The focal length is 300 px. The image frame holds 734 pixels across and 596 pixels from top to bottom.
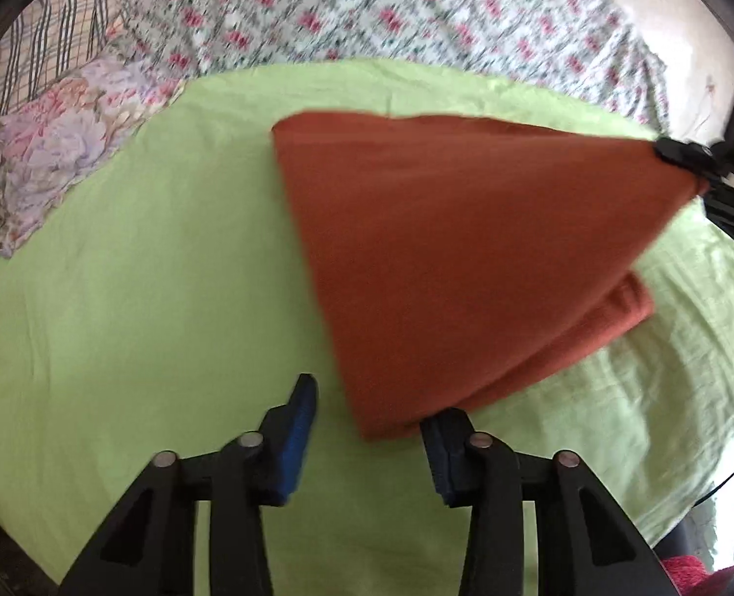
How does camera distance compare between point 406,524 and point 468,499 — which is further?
point 406,524

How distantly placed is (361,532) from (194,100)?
0.595 m

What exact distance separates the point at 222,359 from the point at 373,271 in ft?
0.293

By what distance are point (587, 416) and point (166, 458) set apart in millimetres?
192

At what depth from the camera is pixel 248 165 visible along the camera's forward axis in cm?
26.5

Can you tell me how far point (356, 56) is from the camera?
1.415ft

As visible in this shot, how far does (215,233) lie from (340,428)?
165mm

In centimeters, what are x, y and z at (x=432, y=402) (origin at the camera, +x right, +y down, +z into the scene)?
(2.3, 3.7, 10.0)

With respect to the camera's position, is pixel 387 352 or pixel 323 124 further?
pixel 323 124

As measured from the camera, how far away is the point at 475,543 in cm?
4.1

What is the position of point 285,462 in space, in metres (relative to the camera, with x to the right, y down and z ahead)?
(-0.022, 0.044, 0.070)

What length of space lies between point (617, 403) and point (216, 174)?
1.242 feet

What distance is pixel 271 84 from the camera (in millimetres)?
389

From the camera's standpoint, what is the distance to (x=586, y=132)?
38.7cm

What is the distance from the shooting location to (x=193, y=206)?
8.80 inches

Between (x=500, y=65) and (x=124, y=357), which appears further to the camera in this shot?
(x=500, y=65)

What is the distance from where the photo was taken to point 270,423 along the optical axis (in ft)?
0.279

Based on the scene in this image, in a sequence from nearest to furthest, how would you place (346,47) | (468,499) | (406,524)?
(468,499), (406,524), (346,47)

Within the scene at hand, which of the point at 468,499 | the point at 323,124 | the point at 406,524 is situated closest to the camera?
the point at 468,499

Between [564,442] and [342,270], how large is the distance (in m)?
0.145

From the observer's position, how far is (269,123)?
1.077 feet

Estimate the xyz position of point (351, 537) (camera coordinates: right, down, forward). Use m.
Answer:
(-0.006, 0.097, 0.094)

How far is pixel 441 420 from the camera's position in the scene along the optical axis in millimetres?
85
